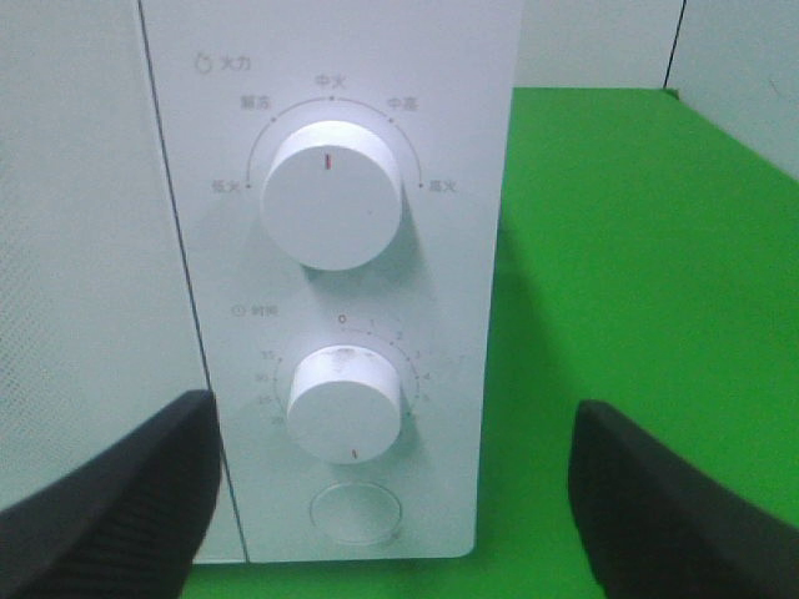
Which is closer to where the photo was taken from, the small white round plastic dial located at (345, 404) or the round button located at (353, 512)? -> Going with the small white round plastic dial.
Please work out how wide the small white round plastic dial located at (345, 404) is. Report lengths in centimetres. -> I'd say 3 centimetres.
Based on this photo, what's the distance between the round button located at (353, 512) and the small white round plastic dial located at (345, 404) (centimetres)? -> approx 6 centimetres
